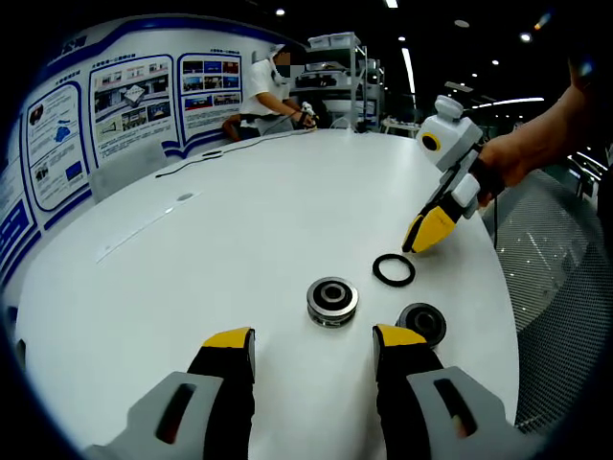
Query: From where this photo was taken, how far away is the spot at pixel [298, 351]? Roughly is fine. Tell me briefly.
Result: I'd estimate 0.13 m.
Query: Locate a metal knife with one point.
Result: I can't spot any metal knife.
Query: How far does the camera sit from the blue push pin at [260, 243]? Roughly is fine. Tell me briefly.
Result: I don't see any blue push pin in this image.
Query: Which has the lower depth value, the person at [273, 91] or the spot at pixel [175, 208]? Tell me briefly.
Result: Pretty sure it's the spot at pixel [175, 208].
